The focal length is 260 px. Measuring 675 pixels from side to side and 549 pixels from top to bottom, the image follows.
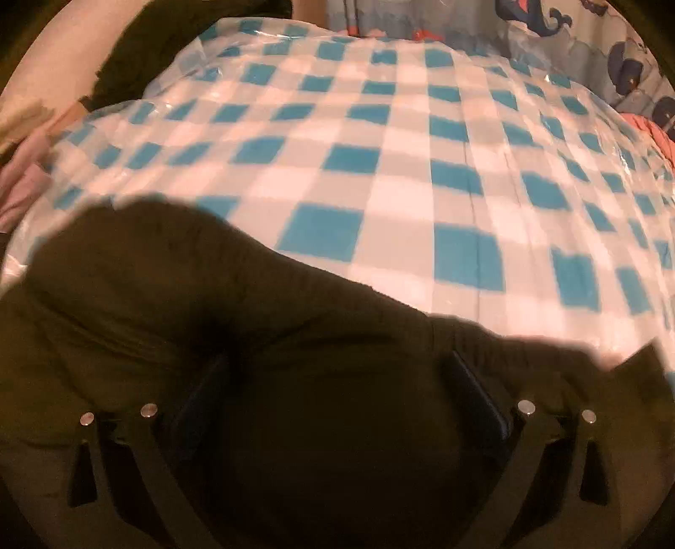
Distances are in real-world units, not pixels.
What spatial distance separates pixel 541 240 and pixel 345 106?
0.297m

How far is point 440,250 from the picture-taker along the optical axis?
17.5 centimetres

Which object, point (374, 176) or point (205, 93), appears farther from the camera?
point (205, 93)

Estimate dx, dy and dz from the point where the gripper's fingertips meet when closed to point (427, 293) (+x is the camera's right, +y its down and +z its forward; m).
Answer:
(0.054, -0.031, 0.030)

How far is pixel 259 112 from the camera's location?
32.0cm

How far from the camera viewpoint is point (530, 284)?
15.4 centimetres

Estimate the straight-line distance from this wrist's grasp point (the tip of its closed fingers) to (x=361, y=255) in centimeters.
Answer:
7.5

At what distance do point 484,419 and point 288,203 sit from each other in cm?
20.0

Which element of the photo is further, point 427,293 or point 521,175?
point 521,175

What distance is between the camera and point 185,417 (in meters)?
0.069

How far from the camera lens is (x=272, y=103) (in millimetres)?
335

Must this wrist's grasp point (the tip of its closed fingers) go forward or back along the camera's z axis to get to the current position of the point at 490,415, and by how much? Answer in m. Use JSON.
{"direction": "back", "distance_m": 0.058}

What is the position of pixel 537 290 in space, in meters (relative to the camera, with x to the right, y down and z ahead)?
(0.145, 0.005, 0.151)

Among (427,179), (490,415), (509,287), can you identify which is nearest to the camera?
(490,415)

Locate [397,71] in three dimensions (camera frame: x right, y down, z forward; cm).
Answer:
(10.5, -38.5, 34.9)

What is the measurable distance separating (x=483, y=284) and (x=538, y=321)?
5.0cm

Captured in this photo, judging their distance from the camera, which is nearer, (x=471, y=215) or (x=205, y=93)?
(x=471, y=215)

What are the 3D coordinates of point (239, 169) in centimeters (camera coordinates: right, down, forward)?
(-10.5, -11.9, 24.1)

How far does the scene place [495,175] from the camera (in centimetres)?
21.8

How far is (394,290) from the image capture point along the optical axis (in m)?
0.163

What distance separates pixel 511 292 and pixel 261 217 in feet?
0.656

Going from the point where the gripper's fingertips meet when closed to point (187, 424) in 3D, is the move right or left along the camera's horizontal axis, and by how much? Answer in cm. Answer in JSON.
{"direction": "left", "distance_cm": 5.4}

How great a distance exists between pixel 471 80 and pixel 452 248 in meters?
0.393

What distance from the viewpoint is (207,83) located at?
343mm

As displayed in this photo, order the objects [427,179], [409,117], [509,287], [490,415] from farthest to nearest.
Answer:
[409,117]
[427,179]
[509,287]
[490,415]

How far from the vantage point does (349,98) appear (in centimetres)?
31.6

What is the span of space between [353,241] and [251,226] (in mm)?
84
